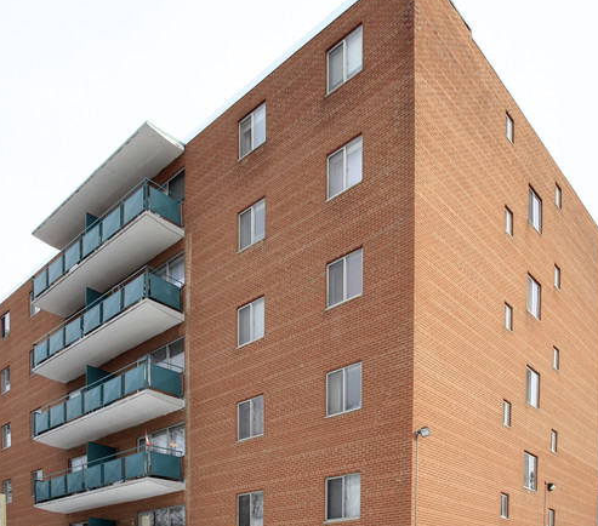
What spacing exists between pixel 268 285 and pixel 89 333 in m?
8.93

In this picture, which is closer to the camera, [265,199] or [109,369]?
[265,199]

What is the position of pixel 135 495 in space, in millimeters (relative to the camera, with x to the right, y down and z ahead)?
(-5570, 7916, 25155)

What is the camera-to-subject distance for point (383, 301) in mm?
19000

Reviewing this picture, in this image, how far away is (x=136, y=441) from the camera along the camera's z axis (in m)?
26.8

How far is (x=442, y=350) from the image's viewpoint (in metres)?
19.5

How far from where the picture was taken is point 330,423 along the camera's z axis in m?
19.4

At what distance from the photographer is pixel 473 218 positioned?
2215 centimetres

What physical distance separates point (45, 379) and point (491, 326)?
2119 centimetres

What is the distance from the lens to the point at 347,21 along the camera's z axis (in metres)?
21.9

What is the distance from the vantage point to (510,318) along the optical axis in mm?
24300

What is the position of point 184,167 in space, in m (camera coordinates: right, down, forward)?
(-4.03, -3.35, 26.70)

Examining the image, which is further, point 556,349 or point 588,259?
point 588,259

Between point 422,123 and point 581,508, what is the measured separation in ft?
61.2

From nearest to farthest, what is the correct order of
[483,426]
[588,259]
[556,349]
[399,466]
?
[399,466] → [483,426] → [556,349] → [588,259]

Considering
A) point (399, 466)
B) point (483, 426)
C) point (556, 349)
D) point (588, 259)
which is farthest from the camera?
point (588, 259)

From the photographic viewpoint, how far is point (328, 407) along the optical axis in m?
19.7

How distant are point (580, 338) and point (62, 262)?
2124 centimetres

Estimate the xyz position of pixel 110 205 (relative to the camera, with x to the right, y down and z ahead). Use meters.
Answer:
(-7.63, -2.35, 30.44)

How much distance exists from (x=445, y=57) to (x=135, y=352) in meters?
14.9

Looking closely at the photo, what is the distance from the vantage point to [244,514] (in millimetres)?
21231

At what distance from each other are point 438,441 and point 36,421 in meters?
18.9

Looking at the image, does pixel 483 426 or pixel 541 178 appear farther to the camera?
pixel 541 178
